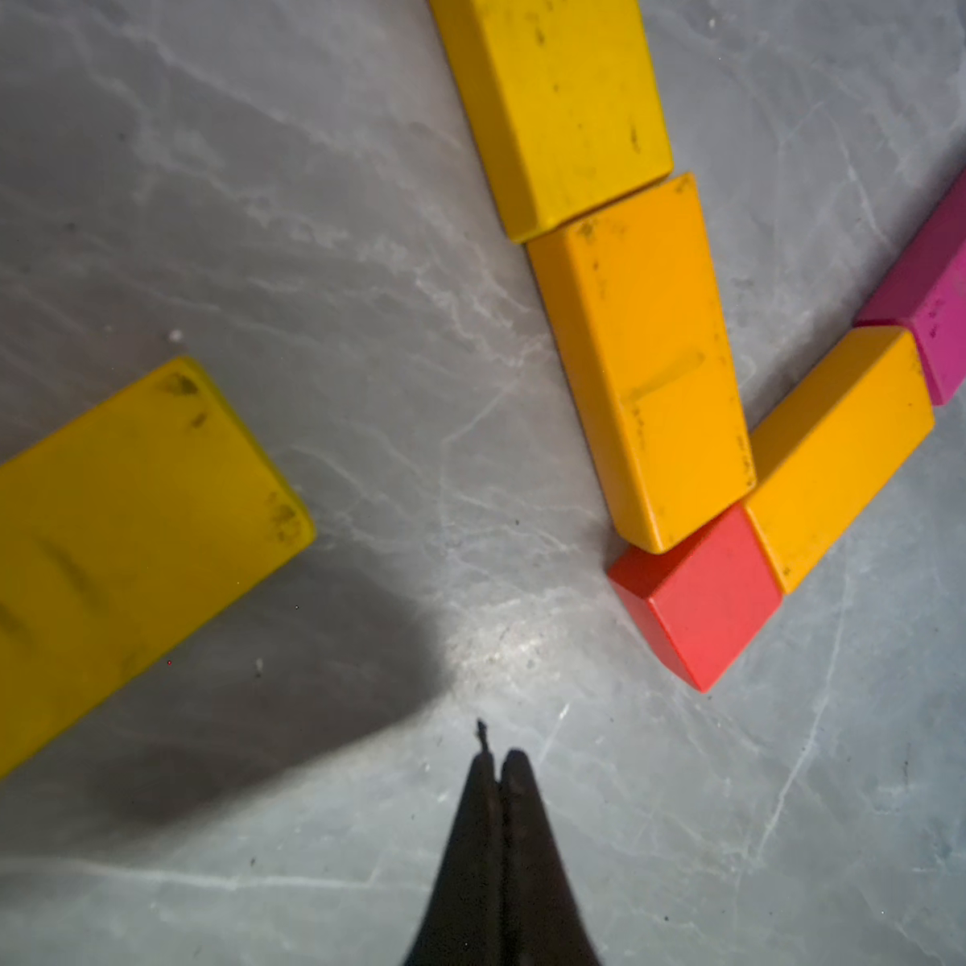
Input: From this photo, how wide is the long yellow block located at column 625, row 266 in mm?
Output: 32mm
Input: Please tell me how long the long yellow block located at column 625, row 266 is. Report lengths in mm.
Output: 61mm
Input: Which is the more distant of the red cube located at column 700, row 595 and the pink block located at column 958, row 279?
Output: the pink block
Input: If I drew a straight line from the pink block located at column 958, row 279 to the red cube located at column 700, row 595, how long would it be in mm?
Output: 103mm
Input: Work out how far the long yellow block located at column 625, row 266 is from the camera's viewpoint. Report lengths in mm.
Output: 94mm
